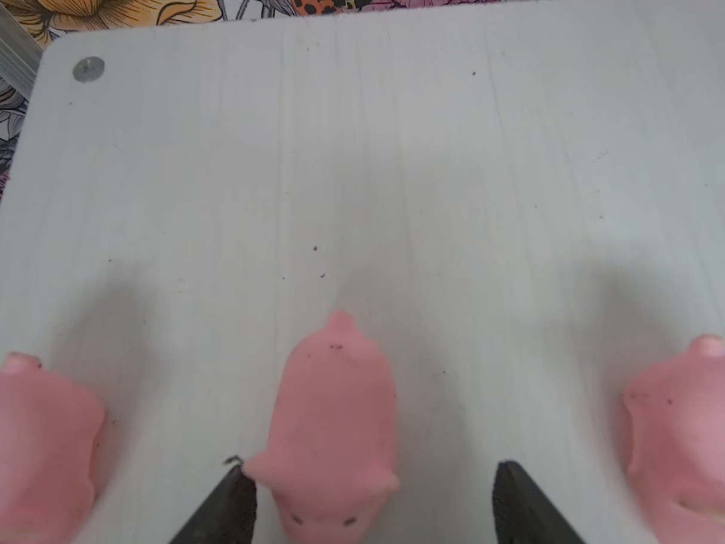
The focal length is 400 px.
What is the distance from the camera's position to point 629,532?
100 millimetres

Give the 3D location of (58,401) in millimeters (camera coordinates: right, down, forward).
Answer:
(-74, 30, 102)

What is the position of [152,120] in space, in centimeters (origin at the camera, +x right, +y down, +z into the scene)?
(-7.7, -5.2, 14.9)

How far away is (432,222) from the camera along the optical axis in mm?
130

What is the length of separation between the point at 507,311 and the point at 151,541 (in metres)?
0.11

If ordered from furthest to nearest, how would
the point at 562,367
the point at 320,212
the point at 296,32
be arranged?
the point at 296,32
the point at 320,212
the point at 562,367

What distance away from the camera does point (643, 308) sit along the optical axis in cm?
11.7

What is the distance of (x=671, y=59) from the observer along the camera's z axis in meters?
0.14

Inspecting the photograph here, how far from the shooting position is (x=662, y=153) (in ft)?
0.43

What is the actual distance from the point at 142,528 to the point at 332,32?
0.542 ft

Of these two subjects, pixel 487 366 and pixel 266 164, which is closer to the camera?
pixel 487 366

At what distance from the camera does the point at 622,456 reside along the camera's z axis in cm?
10.5

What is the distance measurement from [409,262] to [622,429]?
0.07m

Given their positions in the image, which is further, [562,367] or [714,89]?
[714,89]

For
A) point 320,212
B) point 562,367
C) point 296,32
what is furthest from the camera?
point 296,32

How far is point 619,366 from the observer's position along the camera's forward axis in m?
0.11

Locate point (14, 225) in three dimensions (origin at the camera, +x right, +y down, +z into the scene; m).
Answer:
(-0.116, -0.015, 0.138)

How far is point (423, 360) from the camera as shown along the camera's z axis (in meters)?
0.12

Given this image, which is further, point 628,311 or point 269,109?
point 269,109

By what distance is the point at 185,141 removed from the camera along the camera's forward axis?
145mm

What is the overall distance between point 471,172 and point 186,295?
0.327 feet

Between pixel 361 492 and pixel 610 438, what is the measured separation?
7.1cm

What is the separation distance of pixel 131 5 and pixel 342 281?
47.5cm
